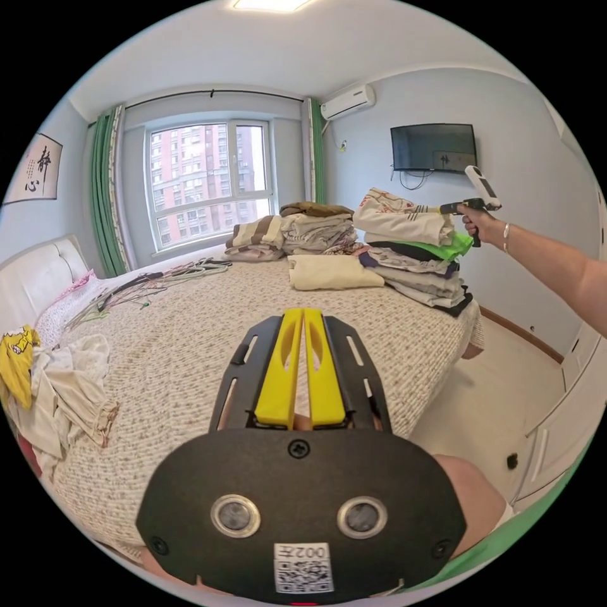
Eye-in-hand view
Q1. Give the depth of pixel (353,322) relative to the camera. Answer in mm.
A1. The depth is 513 millimetres.

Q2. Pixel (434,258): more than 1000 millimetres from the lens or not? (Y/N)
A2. N

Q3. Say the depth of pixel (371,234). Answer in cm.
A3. About 63.0 centimetres.

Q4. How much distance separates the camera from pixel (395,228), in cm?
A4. Roughly 52.8 centimetres from the viewpoint.

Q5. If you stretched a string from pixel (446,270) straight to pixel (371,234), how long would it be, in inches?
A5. They're about 12.1 inches apart.

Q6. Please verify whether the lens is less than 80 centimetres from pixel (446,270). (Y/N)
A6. Y

